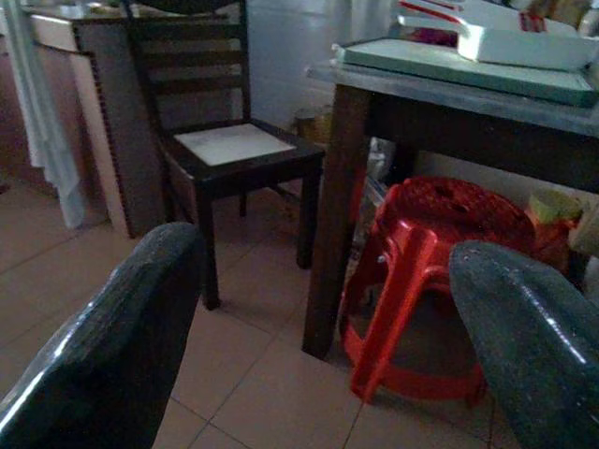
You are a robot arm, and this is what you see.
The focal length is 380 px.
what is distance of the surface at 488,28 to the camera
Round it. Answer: 0.58 m
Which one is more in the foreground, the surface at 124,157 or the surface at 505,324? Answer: the surface at 505,324
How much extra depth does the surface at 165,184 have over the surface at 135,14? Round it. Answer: 0.25 m
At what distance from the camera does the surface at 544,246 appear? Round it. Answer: 1.00 m
